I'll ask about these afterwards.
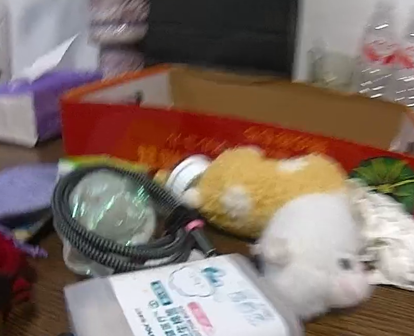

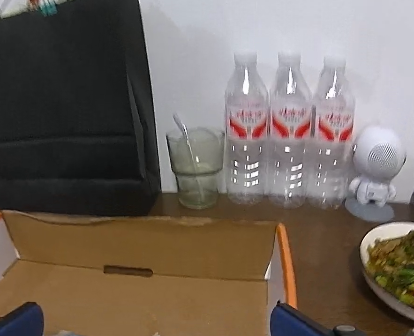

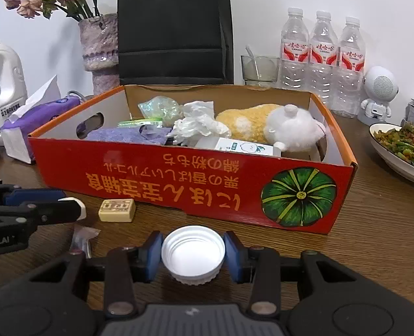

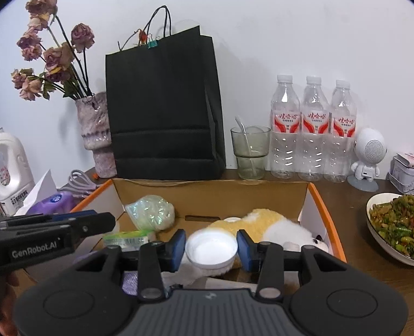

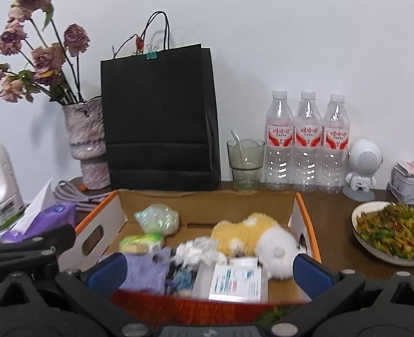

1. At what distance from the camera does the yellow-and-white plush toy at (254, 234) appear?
33.3 cm
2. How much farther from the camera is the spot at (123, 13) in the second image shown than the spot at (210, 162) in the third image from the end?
22.7 cm
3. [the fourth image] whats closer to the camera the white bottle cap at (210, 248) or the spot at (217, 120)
the white bottle cap at (210, 248)
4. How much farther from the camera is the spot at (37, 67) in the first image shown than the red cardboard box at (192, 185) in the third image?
24.2 cm
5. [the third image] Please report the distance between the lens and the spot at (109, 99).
38.1 cm
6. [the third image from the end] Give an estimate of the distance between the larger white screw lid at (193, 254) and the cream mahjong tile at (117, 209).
11.6 cm
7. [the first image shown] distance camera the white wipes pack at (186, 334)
12.8 cm
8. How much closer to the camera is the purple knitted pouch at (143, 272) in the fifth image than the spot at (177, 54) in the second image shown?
23.1 cm
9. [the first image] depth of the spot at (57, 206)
20.1 cm
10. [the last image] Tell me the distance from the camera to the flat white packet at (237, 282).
26.7 cm
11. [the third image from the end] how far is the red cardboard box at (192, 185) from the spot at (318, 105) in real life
21.4 cm
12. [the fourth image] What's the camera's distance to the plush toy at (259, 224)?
20.6 cm
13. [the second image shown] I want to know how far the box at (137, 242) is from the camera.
36.3 cm
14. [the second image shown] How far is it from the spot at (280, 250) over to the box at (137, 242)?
15.3 cm
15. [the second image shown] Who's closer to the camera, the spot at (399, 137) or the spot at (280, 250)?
the spot at (280, 250)
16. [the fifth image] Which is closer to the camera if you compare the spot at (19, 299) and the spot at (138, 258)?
the spot at (19, 299)
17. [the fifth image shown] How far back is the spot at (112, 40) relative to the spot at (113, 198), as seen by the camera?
15.7 cm
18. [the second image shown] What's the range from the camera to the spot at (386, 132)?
46.9 cm
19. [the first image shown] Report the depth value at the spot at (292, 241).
18.7 cm
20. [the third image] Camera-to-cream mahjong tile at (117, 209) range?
21.2 cm
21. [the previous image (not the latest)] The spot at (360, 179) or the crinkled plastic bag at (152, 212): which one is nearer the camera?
the crinkled plastic bag at (152, 212)
